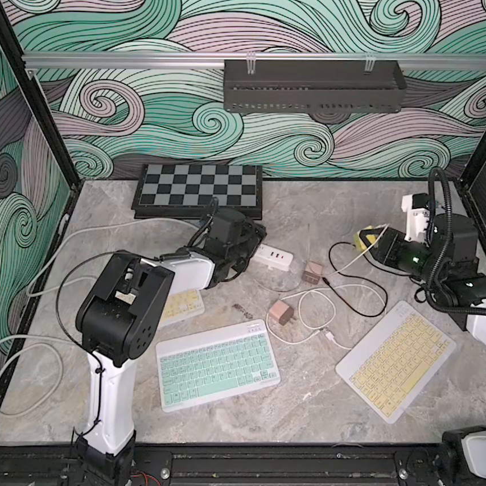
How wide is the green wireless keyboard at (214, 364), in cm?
14.9
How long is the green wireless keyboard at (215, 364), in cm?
24.9
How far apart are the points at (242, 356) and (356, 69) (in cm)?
70.6
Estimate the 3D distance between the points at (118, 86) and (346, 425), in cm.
93.8
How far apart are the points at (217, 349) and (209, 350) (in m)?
0.016
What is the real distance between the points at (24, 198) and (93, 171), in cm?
27.0
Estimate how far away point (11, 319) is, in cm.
96.4
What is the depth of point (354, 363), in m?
0.882
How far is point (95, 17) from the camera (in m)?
0.907
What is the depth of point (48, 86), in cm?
104.3
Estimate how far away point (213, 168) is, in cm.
122.6
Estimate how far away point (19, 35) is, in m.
0.941
